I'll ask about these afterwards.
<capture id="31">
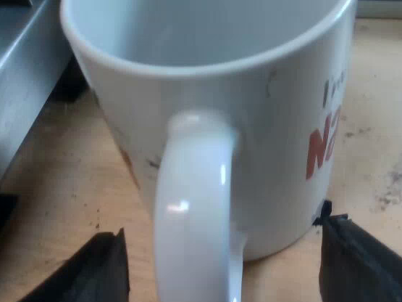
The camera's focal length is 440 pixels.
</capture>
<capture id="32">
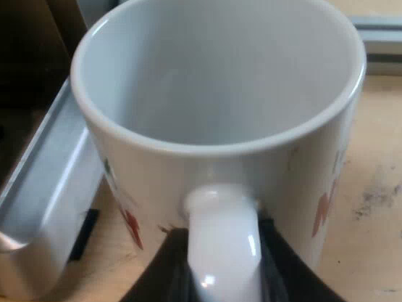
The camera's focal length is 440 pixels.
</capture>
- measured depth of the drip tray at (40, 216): 22.8 centimeters
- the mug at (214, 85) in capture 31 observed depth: 10.2 centimeters
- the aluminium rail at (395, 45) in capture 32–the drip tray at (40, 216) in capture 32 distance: 25.8 centimeters
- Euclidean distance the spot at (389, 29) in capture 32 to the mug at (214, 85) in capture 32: 19.9 centimeters
